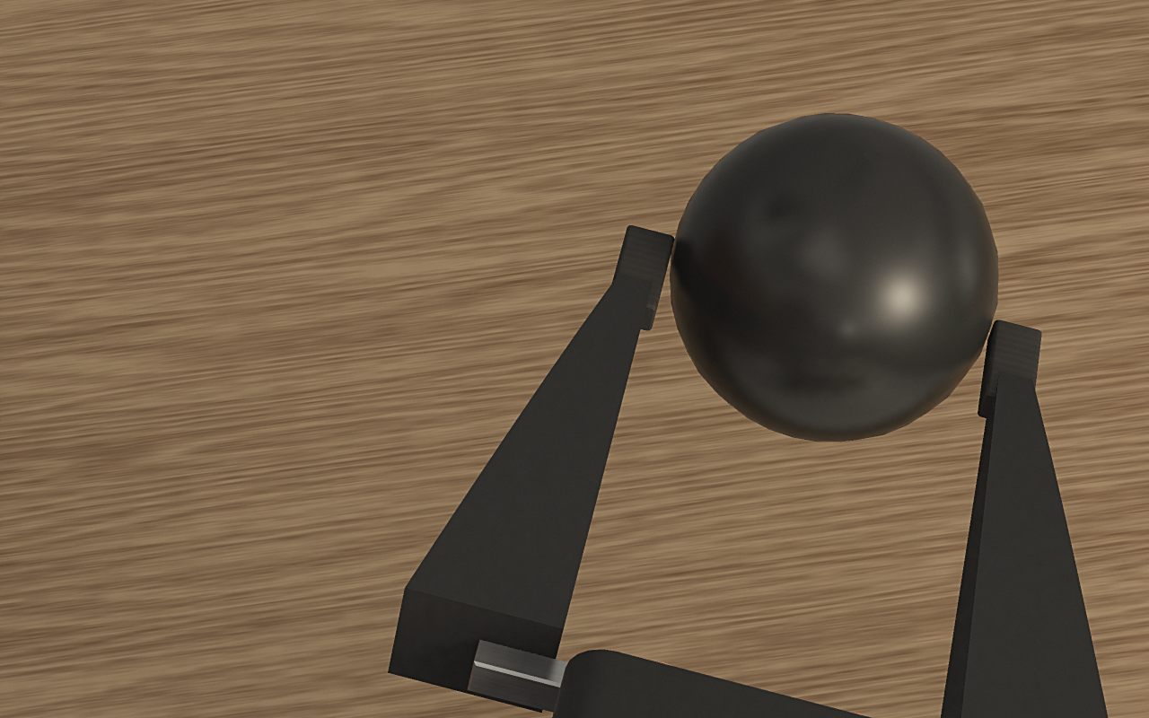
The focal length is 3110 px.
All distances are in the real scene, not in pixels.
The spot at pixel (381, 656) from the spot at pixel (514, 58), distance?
Around 63 centimeters

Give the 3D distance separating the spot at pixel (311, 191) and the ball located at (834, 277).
Around 195 centimeters

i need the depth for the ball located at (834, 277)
Around 60 centimeters

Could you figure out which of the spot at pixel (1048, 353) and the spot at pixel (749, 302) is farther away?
The spot at pixel (1048, 353)

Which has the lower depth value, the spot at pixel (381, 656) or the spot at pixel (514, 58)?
The spot at pixel (381, 656)

